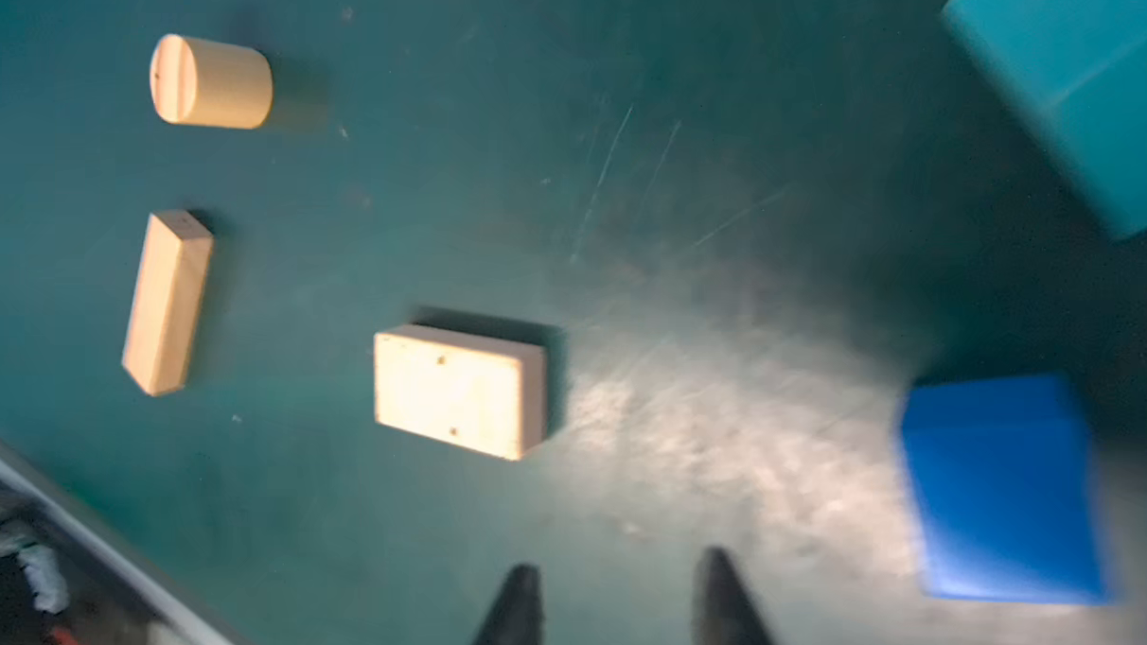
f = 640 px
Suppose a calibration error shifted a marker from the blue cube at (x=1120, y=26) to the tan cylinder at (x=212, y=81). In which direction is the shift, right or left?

left

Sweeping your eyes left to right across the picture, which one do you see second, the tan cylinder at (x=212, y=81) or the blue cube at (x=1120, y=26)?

the blue cube

